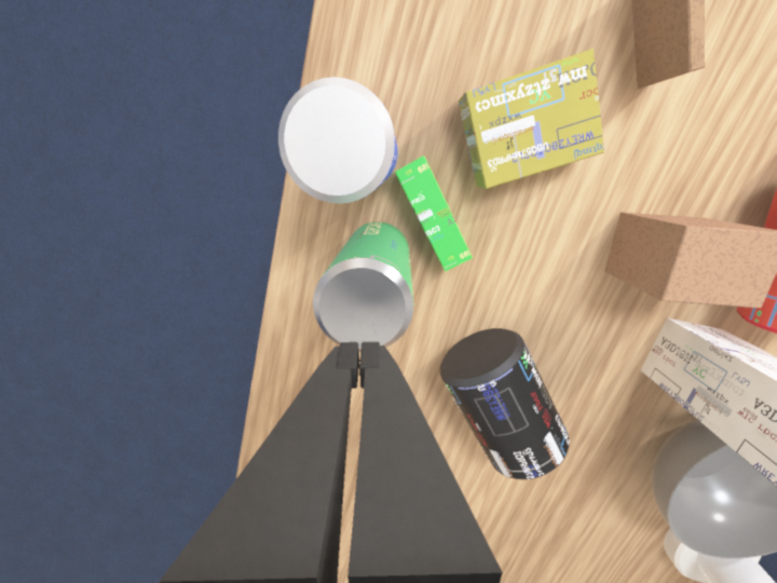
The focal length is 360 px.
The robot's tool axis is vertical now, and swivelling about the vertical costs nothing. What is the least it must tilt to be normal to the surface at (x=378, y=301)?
0°
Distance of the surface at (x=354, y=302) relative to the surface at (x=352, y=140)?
7.7 cm
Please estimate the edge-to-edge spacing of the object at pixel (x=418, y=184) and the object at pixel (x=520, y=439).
7.2 cm
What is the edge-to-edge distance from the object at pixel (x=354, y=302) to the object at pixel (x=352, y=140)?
2.7 cm
